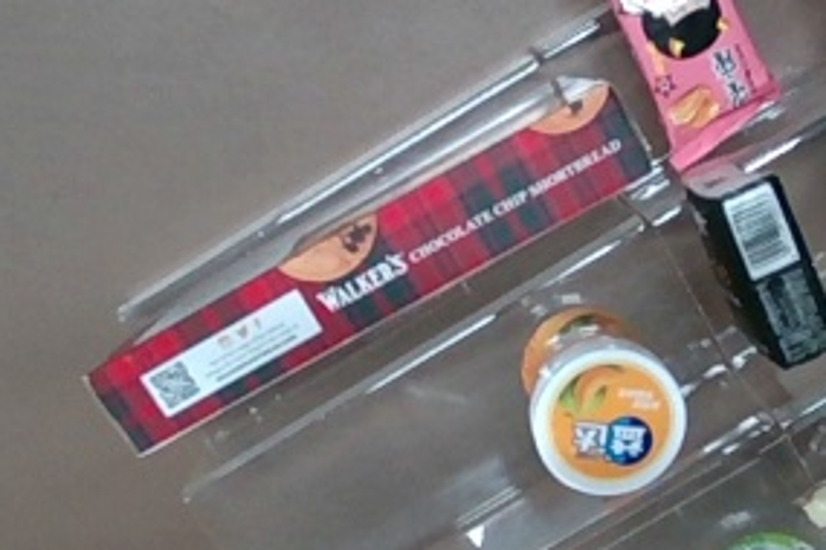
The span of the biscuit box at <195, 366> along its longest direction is twenty-four centimetres.
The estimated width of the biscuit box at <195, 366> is four centimetres.
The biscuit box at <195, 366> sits forty-four centimetres from the camera.
